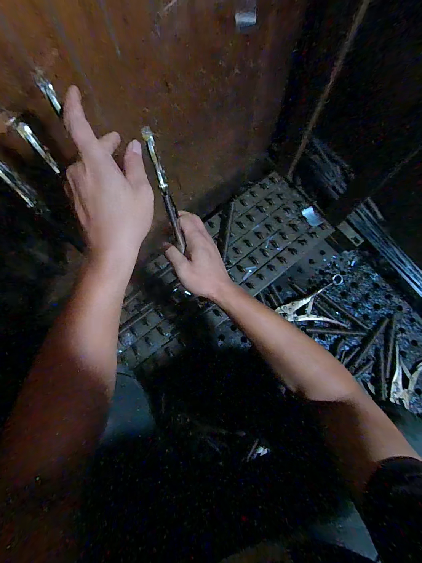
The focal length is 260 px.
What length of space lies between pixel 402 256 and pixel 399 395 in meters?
0.420

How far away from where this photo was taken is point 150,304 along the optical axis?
2.515ft

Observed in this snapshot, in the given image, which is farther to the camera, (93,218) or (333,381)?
(333,381)

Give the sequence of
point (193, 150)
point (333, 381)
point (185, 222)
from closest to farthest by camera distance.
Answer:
point (333, 381)
point (185, 222)
point (193, 150)

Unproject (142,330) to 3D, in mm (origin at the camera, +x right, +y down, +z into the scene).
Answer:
(-199, 144, 755)

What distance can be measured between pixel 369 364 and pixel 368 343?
0.064 metres

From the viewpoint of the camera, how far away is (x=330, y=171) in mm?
808

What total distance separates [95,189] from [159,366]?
1.943 ft

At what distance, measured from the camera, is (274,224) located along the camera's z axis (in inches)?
33.13

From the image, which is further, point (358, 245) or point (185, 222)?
point (358, 245)

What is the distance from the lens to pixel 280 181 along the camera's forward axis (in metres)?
0.854

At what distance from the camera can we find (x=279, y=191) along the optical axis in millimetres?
855

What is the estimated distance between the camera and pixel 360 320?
0.839m

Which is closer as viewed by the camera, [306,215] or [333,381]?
[333,381]

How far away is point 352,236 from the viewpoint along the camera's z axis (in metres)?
0.855

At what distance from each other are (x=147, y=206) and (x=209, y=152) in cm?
57.6

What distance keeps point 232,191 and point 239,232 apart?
137 mm

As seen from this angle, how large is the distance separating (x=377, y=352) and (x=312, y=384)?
22.76 inches

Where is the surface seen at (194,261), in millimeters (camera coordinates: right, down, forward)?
(-24, -30, 381)

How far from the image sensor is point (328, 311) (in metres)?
0.839

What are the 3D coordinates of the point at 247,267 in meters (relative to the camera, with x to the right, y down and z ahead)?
(0.114, -0.044, 0.801)

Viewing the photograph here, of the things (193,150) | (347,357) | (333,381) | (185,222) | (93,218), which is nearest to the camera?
(93,218)

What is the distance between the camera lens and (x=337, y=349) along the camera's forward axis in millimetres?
814
